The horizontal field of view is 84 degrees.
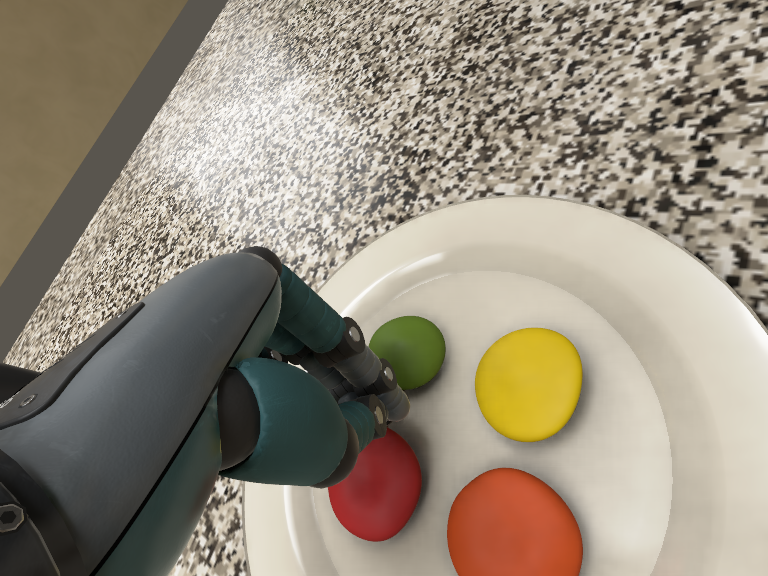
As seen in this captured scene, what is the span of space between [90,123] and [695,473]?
6002 mm

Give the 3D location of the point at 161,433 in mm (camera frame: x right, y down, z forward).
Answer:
(-39, 25, 74)

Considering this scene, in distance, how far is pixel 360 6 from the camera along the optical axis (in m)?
0.479

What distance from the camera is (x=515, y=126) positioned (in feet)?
0.918

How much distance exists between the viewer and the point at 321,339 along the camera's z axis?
156 millimetres

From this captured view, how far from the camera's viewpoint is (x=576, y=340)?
0.647 ft

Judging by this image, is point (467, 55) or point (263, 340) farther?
point (467, 55)

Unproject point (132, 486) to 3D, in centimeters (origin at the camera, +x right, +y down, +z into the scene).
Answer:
(-4.0, 3.1, 6.7)

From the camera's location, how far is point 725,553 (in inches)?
5.34

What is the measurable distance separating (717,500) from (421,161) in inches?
9.92

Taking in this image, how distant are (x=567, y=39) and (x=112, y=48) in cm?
607.8

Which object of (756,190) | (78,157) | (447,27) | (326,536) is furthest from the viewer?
(78,157)

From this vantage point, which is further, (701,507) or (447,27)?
(447,27)

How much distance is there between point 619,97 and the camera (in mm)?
247

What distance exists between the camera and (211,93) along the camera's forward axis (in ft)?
2.028

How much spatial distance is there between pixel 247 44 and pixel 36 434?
69.0 cm

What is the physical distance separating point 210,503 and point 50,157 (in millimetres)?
5642

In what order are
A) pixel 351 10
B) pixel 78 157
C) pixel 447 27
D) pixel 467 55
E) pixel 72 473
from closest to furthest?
1. pixel 72 473
2. pixel 467 55
3. pixel 447 27
4. pixel 351 10
5. pixel 78 157

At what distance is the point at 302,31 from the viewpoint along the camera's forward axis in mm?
537

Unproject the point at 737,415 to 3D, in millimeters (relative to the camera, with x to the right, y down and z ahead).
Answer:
(123, 44, 148)

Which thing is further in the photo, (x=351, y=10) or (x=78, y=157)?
(x=78, y=157)

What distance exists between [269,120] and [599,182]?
37.3cm

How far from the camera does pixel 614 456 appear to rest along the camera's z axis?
0.560 ft
